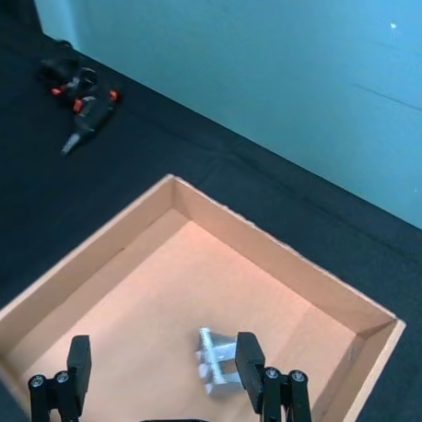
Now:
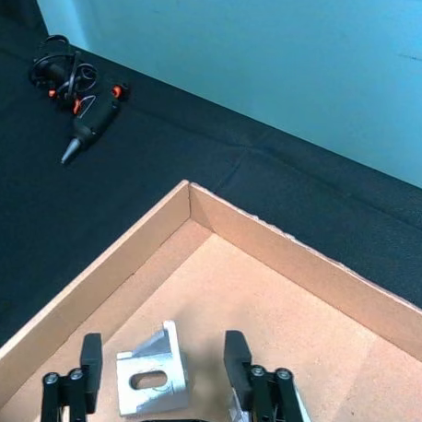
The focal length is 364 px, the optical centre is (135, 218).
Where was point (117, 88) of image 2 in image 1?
[114, 93]
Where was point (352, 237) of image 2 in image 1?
[300, 229]
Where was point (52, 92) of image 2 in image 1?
[56, 91]
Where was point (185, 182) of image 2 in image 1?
[170, 176]
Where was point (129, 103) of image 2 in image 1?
[122, 106]
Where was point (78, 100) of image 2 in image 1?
[78, 100]
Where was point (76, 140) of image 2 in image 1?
[77, 135]
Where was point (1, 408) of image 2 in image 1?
[13, 349]
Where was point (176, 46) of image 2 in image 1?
[164, 55]
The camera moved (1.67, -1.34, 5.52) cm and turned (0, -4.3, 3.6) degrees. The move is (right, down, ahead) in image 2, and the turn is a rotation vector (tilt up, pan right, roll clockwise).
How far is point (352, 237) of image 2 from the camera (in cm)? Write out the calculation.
In image 1: (300, 229)
Lens distortion: small
Corrected for the turn = (300, 229) rotated by (0, 4.3, -3.6) degrees = (335, 218)
Shift in y = 218 − 237 = -19 px
Pixels from centre = 218 − 218 = 0 px
Depth = (focal length × move down − pixels from centre × move ahead) / shift = (364 × (-1.34) − 0 × 5.52) / (-19) = (-487.76 − 0) / (-19) = -487.76 / (-19) = 25.7 cm
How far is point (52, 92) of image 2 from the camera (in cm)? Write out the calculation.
In image 1: (56, 91)
Lens distortion: small
Corrected for the turn = (56, 91) rotated by (0, 4.3, -3.6) degrees = (77, 97)
Shift in x = 77 − 52 = 25 px
Pixels from centre = 77 − 135 = -58 px
Depth = (focal length × move right − pixels from centre × move ahead) / shift = (364 × 1.67 − (-58) × 5.52) / 25 = (607.88 − (-320.16)) / 25 = 928.04 / 25 = 37.1 cm
